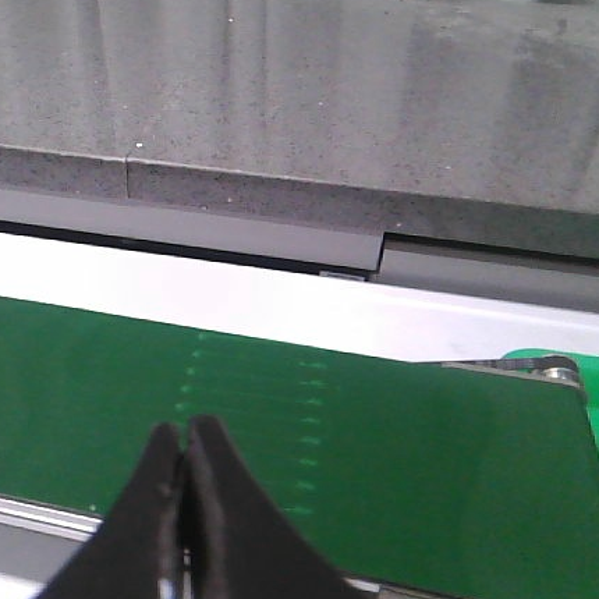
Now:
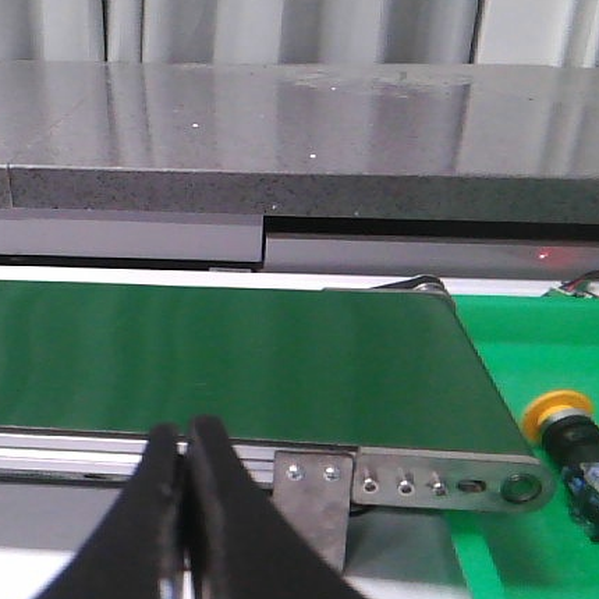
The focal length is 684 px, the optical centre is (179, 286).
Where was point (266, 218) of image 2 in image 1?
[388, 233]
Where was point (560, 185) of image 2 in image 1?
out of view
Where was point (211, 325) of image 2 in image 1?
[323, 403]
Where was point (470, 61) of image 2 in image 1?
out of view
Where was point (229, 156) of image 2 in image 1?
[355, 159]
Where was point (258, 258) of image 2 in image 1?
[374, 267]
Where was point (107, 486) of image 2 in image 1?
hidden
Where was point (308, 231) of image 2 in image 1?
[431, 248]
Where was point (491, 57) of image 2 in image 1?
out of view
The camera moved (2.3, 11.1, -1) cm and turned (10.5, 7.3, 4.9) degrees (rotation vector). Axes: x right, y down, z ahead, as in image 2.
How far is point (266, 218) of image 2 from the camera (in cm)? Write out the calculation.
Same point in image 1: (388, 233)
Lens distortion: small
Without the rotation = (388, 233) rotated by (-10.5, -7.3, -4.9) degrees = (296, 345)
Shift in y = 345 - 218 = 127 px
Pixels from centre = 345 - 286 = 59 px
Depth = (focal length * move down - pixels from centre * move ahead) / shift = (684 * 11.1 - 59 * (-1)) / 127 = (7592.4 - (-59)) / 127 = 7651.4 / 127 = 60.2 cm
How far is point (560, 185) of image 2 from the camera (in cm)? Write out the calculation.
Same point in image 1: out of view, so can't triangulate
Depth ≈ 56.2 cm
